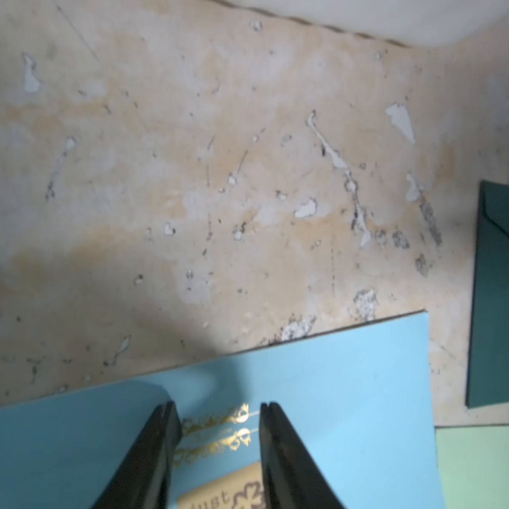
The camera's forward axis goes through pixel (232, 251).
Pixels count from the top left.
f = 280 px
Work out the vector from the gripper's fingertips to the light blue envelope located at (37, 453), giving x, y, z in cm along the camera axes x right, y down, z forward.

(-5.2, 0.2, -1.6)

